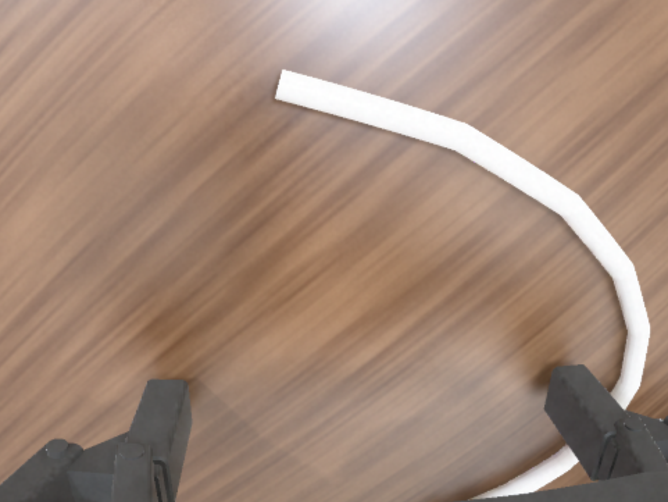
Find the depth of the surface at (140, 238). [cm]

12.0 cm.

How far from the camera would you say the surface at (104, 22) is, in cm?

10.5 cm.

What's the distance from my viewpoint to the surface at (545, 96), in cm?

11.9 cm.

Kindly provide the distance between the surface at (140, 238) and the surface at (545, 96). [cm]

9.3 cm.

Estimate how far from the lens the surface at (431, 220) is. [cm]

12.5 cm.

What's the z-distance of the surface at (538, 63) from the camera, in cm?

11.6 cm.

